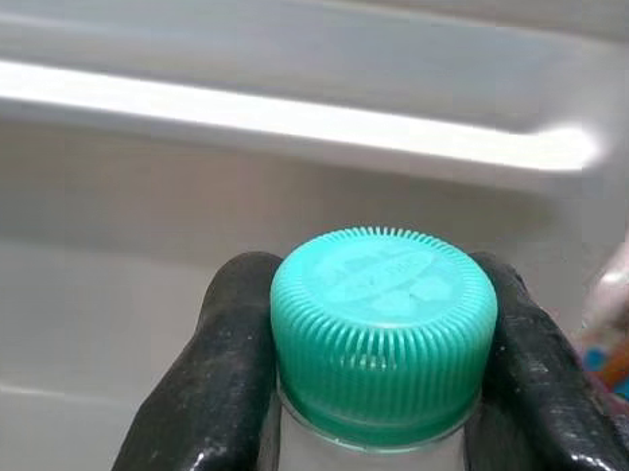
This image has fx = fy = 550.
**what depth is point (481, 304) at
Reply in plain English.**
Point (481, 304) appears at a camera distance of 7.0 cm.

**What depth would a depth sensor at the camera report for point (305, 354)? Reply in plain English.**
Point (305, 354) has a depth from the camera of 6.7 cm.

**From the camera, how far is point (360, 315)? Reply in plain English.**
The image puts point (360, 315) at a depth of 6.6 cm.

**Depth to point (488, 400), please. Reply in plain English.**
The distance from the camera to point (488, 400) is 7.1 cm.

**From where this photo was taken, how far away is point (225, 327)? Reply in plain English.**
Point (225, 327) is at a depth of 7.0 cm.

